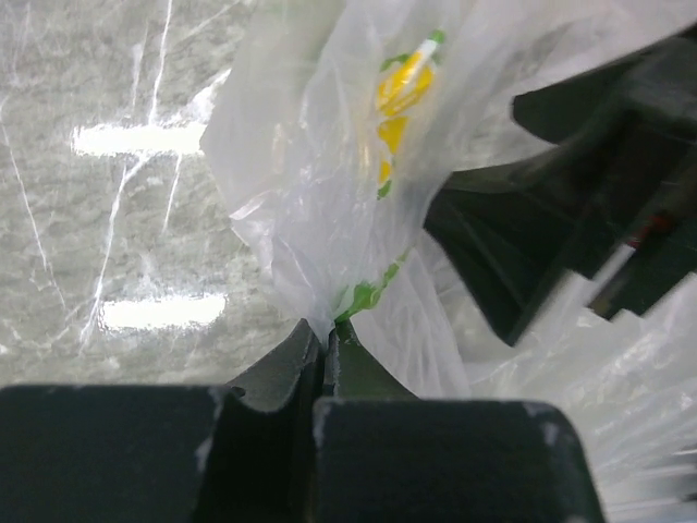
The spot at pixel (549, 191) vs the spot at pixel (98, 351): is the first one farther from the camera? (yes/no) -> no
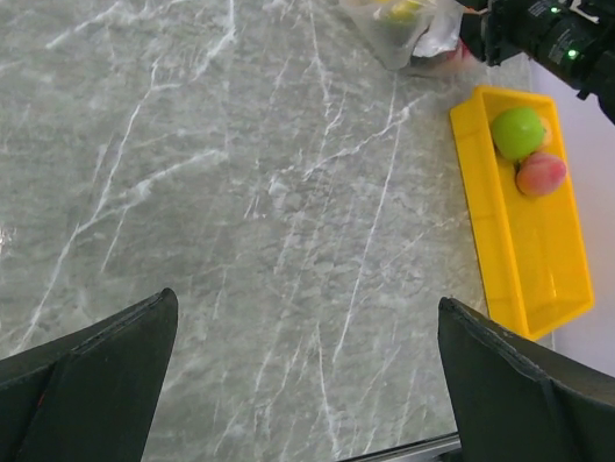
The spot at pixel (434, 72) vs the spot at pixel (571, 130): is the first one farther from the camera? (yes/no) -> no
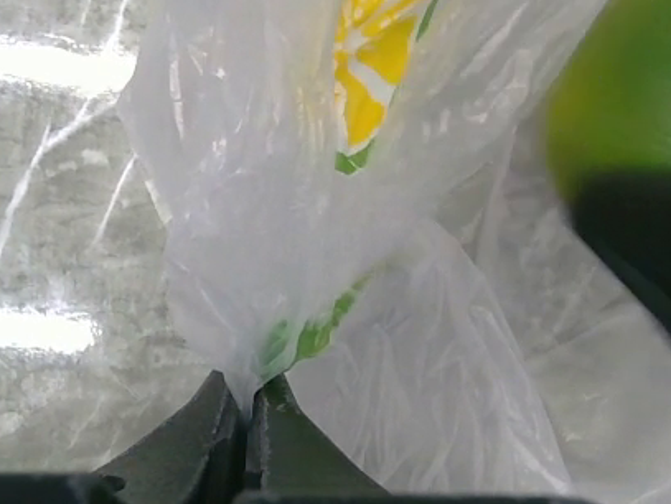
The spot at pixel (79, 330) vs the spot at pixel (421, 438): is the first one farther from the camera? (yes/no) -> no
